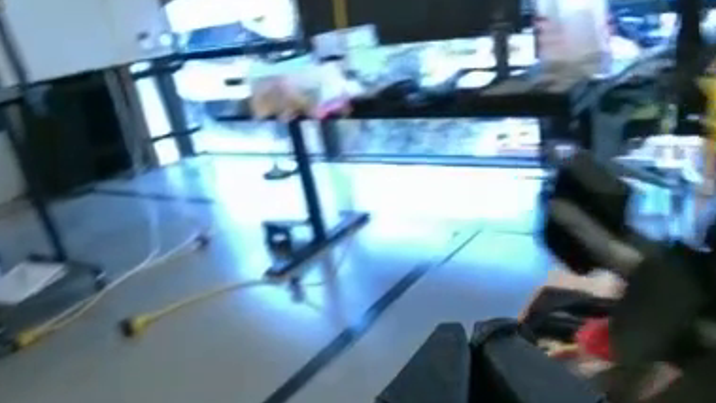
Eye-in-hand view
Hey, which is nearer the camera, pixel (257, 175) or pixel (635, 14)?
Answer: pixel (635, 14)
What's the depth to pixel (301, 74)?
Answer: roughly 2.36 meters
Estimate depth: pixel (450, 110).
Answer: roughly 1.99 meters
